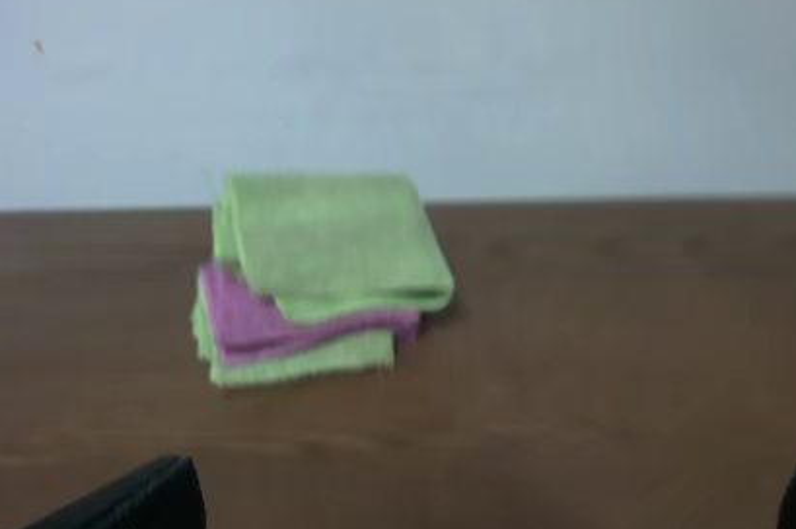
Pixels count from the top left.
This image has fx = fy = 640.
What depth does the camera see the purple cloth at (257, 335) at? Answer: 45.9 cm
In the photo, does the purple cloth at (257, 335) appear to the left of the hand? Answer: Yep
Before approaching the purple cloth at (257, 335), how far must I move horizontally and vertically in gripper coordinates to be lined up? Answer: Left 16.6 cm, then down 17.6 cm
